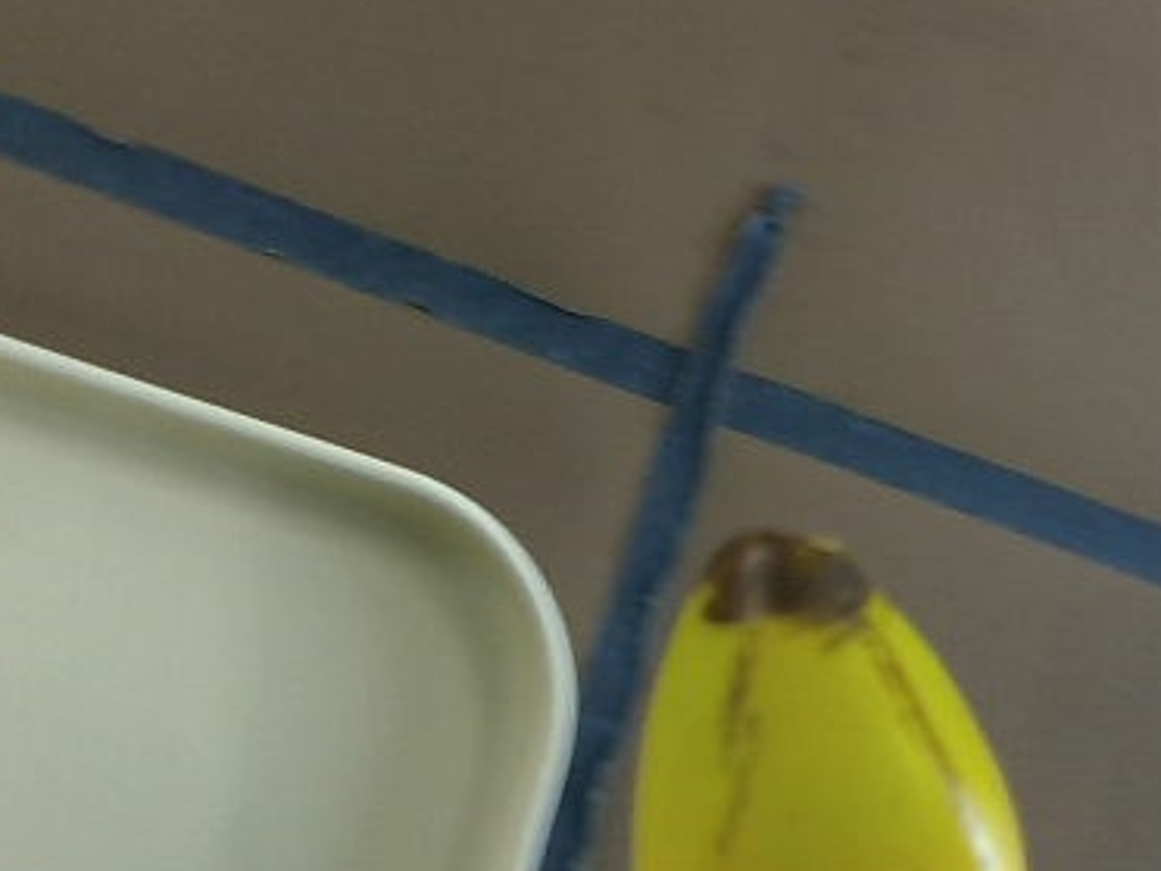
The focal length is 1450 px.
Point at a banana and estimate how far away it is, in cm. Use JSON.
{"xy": [828, 856], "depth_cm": 12.7}
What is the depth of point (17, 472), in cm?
21.9
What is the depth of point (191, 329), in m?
0.229
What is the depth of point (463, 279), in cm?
23.8
